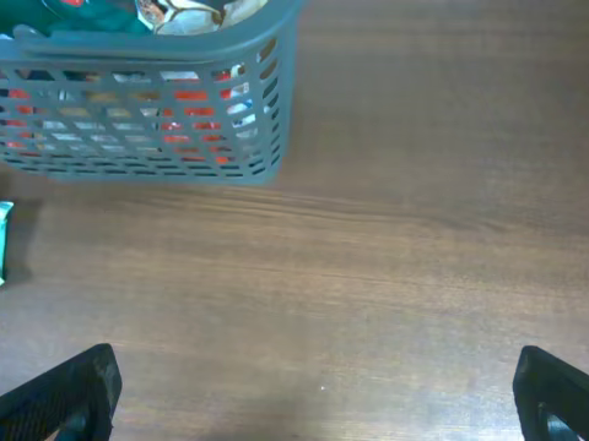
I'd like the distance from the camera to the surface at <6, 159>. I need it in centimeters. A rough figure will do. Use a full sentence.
The surface at <6, 159> appears at a camera distance of 47 centimeters.
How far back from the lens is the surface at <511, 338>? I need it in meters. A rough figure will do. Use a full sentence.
The surface at <511, 338> has a depth from the camera of 0.42 meters.
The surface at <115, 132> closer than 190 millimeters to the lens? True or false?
false
